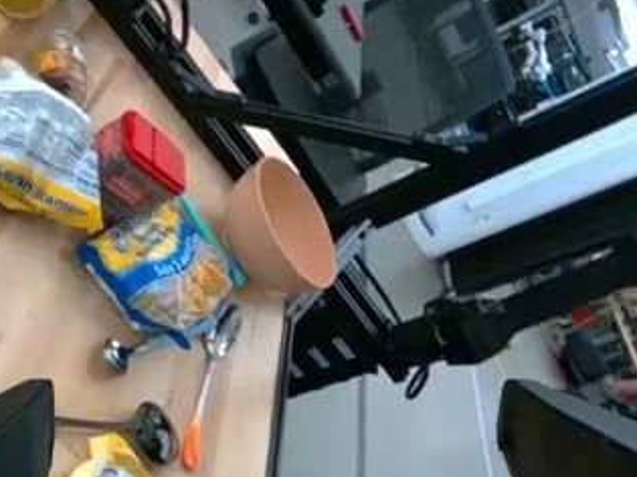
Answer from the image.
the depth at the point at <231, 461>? 536 millimetres or so.
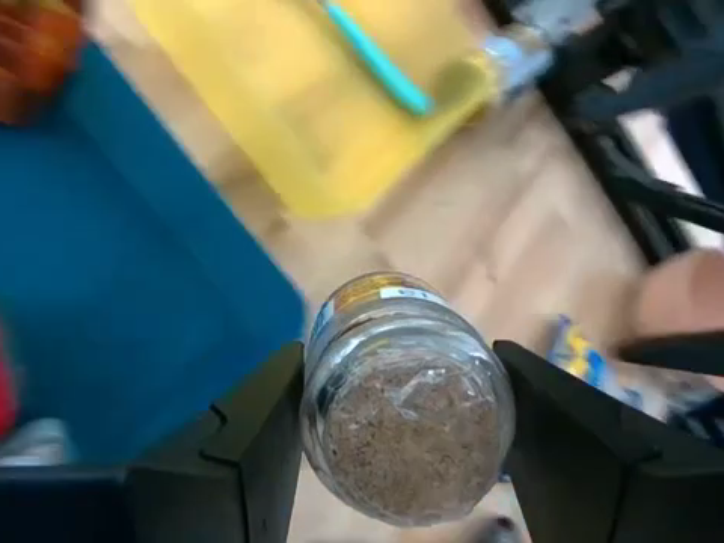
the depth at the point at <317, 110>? 365 millimetres or so.
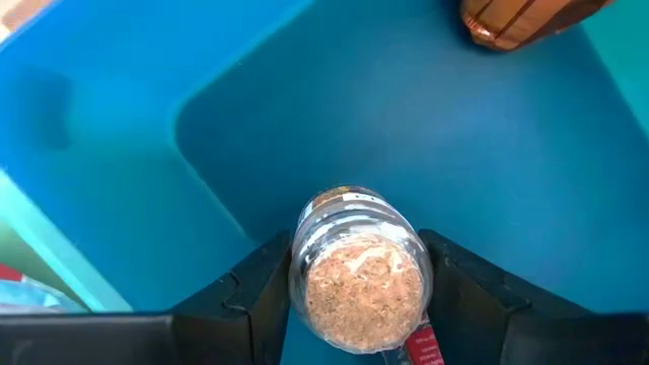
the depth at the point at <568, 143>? 141 millimetres or so.
